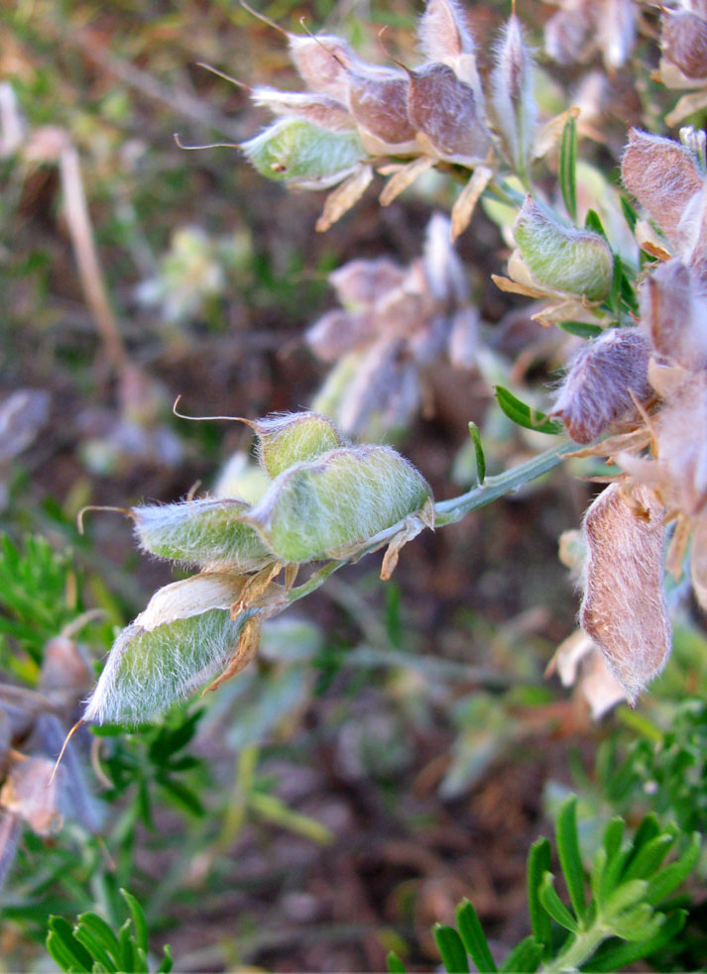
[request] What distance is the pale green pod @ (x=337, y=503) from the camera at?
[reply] about 92 mm
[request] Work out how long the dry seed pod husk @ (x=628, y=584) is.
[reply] about 19 mm
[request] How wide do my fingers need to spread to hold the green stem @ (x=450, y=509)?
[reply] about 2 mm
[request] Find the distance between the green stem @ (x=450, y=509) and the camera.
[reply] about 100 mm
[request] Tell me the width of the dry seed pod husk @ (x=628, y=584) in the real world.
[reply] about 6 mm
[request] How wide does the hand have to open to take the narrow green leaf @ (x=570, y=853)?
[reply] about 2 mm
